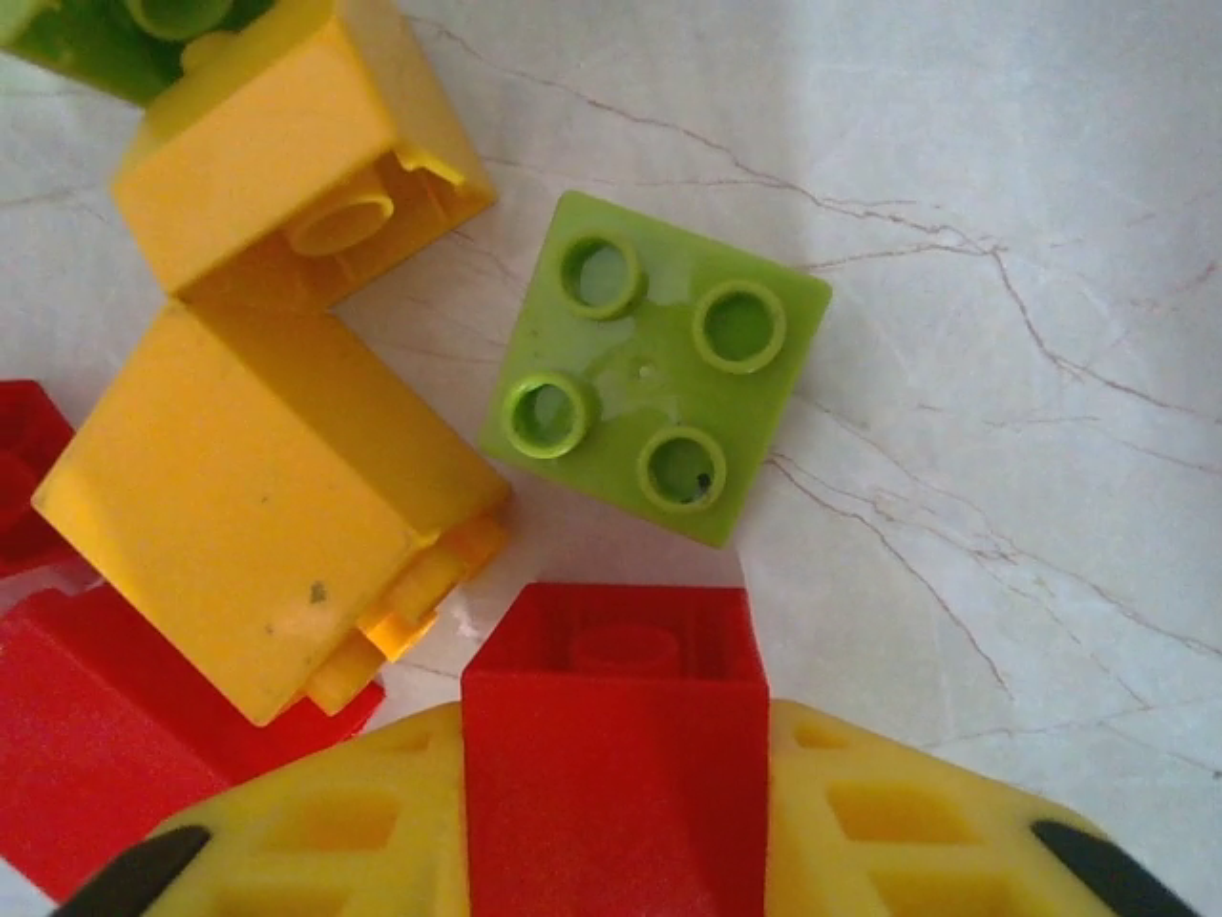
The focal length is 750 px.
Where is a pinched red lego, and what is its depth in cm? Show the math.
Location: (611, 734)
Endpoints: (464, 749), (766, 749)
Size in the image = 766 − 464 = 302 px
Physical size ≈ 2.9 cm
Depth = focal length × physical size ÷ size in the image = 750 × 2.9 ÷ 302 = 7.2 cm
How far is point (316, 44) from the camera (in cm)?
7.2
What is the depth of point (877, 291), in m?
0.095
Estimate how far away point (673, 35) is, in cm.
9.5
